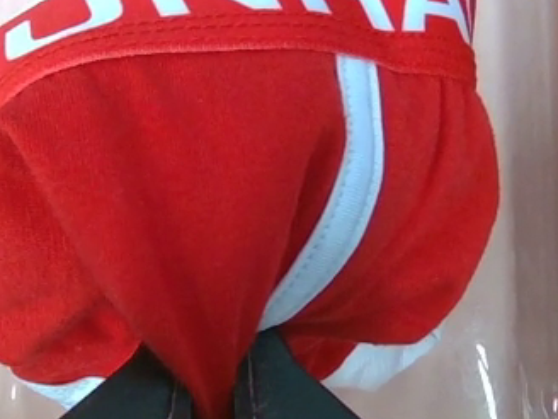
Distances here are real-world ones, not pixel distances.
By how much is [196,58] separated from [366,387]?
127 mm

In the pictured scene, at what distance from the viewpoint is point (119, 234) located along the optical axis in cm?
9.8

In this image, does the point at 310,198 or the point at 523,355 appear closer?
the point at 310,198

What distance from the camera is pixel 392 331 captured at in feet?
0.428

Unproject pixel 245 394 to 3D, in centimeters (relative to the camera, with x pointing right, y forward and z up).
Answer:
(-0.4, 9.4, -2.4)

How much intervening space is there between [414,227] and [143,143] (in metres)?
0.046

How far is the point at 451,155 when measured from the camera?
121 millimetres

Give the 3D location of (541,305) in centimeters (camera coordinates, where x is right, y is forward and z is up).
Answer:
(7.2, 20.6, -2.7)

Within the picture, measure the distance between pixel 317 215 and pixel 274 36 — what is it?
0.088 ft

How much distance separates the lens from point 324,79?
4.28 inches

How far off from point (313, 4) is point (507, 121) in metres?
0.119

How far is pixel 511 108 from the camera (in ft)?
0.711

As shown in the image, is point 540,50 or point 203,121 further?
point 540,50

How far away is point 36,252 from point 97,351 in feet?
0.065

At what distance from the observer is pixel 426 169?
0.388 ft

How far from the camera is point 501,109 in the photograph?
0.712 ft

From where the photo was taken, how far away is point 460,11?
0.420ft

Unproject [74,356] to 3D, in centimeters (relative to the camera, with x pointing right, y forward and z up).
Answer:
(-3.4, 11.9, -2.4)

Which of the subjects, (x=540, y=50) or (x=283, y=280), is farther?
(x=540, y=50)

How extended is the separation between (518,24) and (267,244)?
0.149m

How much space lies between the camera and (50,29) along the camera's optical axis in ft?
0.356
